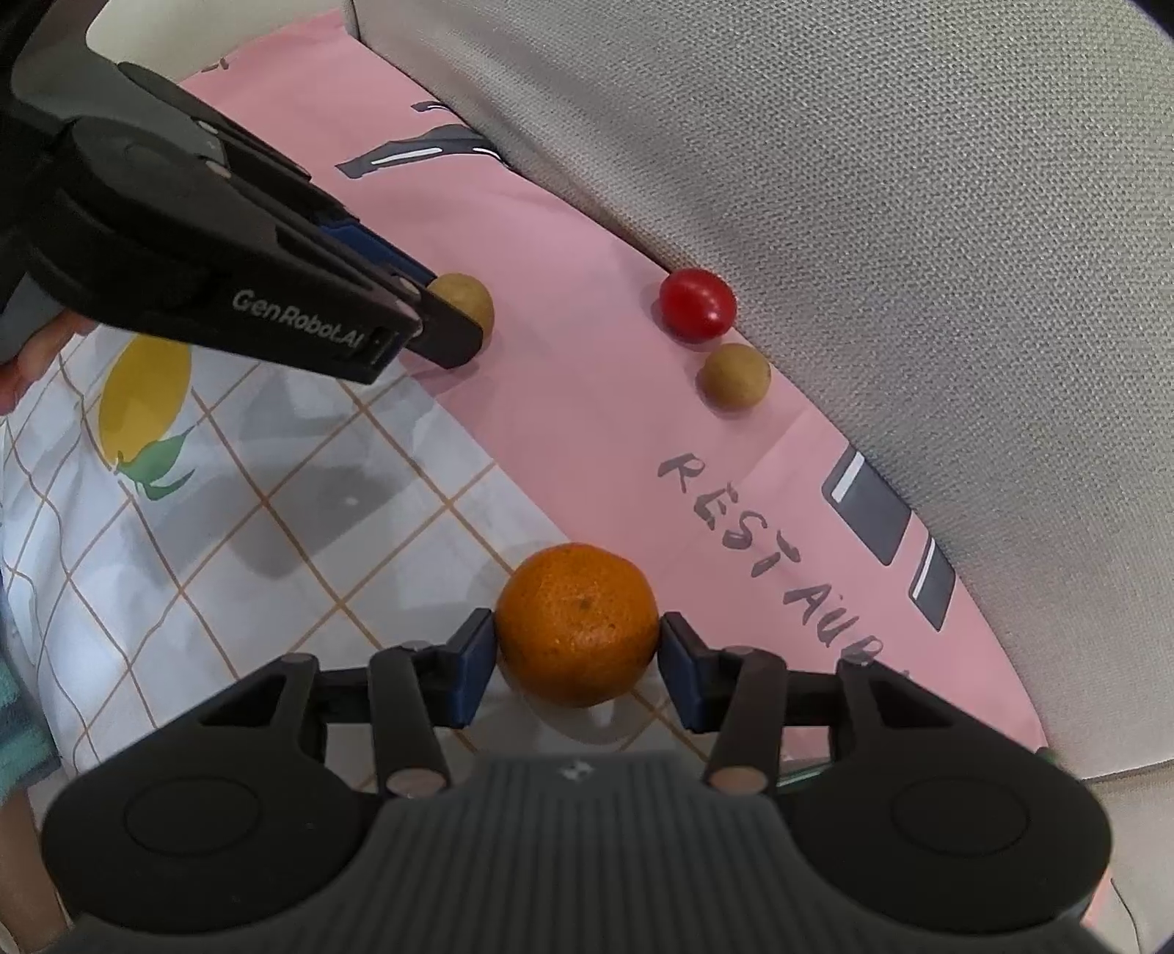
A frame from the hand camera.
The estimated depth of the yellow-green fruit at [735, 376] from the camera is 198 millimeters.
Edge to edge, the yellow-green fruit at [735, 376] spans 26 millimeters.
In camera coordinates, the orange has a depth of 129 millimeters.
